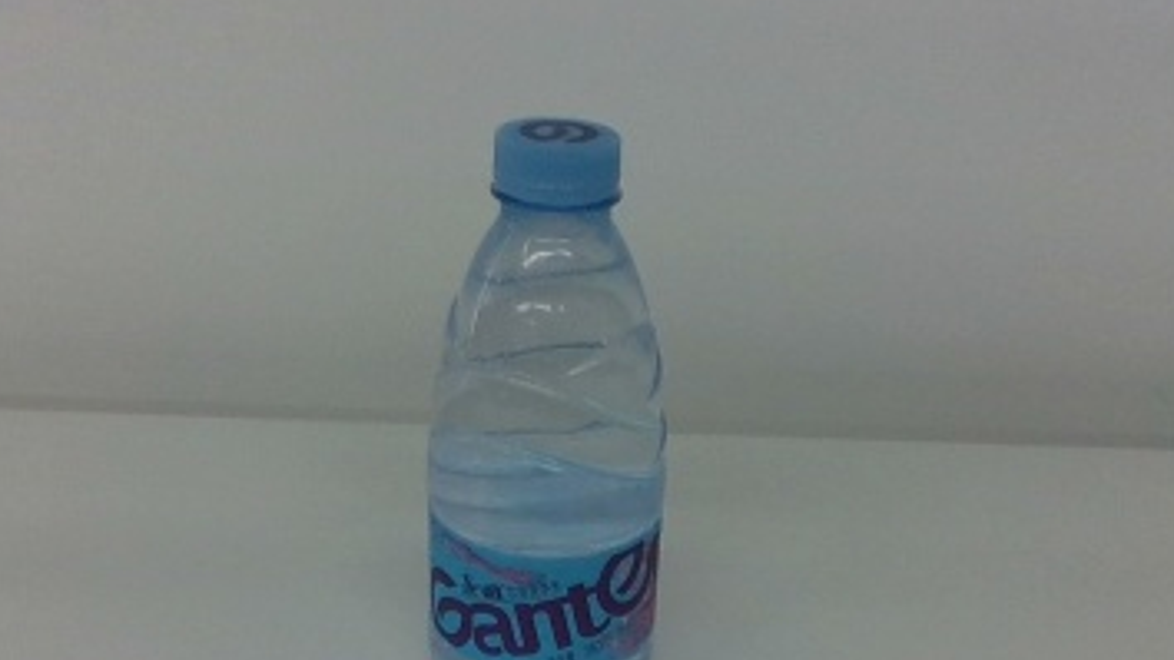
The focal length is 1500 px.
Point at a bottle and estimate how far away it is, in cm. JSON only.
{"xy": [552, 416], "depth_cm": 38.9}
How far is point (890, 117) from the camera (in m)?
0.61
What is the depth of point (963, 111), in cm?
60.8
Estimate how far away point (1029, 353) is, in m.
0.67
